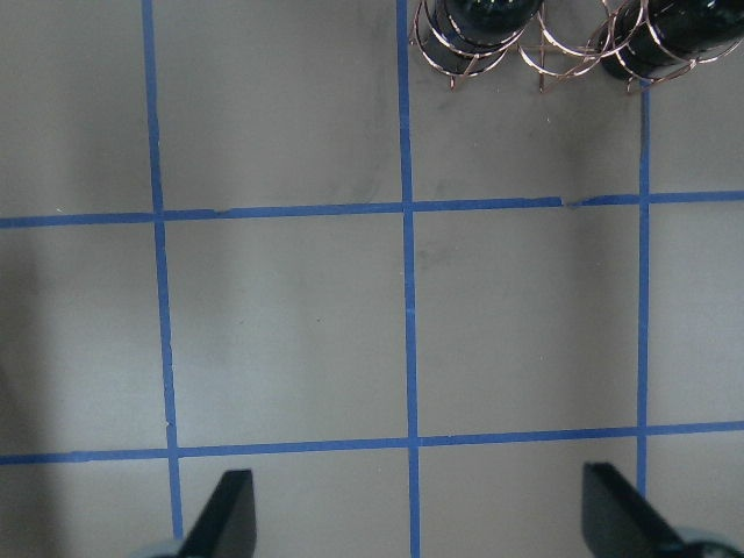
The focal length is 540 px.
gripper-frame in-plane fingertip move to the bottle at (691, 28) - 214 millimeters right; 216 millimeters up
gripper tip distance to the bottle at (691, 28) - 388 millimeters
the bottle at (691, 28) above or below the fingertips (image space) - above
